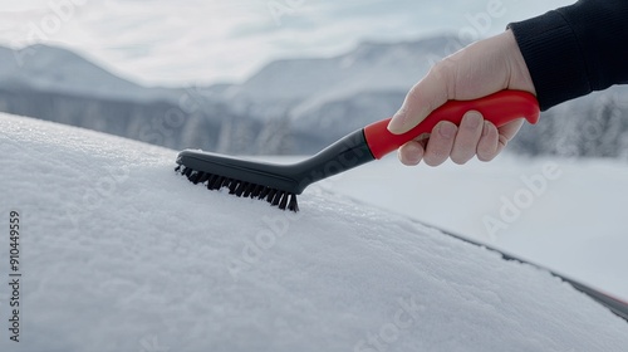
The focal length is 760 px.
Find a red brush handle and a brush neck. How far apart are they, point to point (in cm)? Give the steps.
Red brush handle: at (454, 113), depth ≈ 62.2 cm
Brush neck: at (334, 159), depth ≈ 59.2 cm
Gap across the image ≈ 10.6 cm
Depth gap = 62.2 - 59.2 = 3.0 cm
Straight-line distance = √(gap across the image² + depth gap²) = √(10.6² + 3.0²) = 11.0 cm
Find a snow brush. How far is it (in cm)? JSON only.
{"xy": [341, 151], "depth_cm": 59.0}
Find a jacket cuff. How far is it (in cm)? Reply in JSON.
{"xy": [552, 58], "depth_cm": 62.6}
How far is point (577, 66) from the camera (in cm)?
62.9
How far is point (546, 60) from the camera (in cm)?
62.7
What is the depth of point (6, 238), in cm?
45.5
